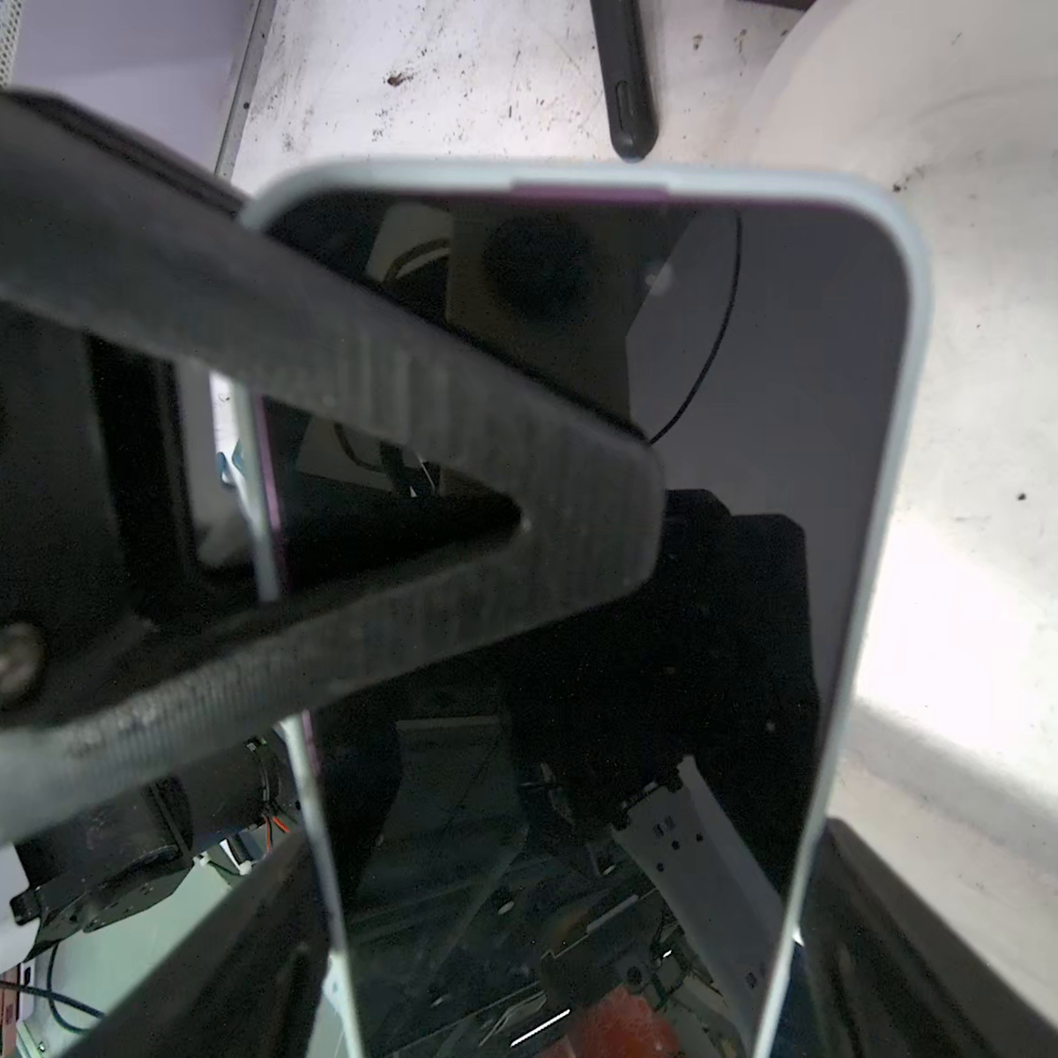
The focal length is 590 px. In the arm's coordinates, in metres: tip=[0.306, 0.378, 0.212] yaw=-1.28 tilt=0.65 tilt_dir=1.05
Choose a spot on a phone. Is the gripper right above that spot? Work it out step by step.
Phone: pixel (695, 273)
Where the gripper would land: (562, 860)
Error right in the picture ~ 0.027 m
Error up in the picture ~ 0.075 m
Picture right, in the arm's axes = (cos(yaw), sin(yaw)) = (cos(-1.28), sin(-1.28)) = (0.287, -0.958)
Picture up, in the arm's axes = (-sin(yaw), cos(yaw)) = (0.958, 0.287)
Move = error right * picture right + error up * picture up = 0.027 * (0.287, -0.958) + 0.075 * (0.958, 0.287) = (0.080, -0.004) m
Target = tip + move = (0.306, 0.378) + (0.080, -0.004) = (0.386, 0.374) m
Distance to move = sqrt(0.080**2 + (-0.004)**2) = 0.080 m
Lined up (within 0.02 m)? 0.080 >= 0.02, so no
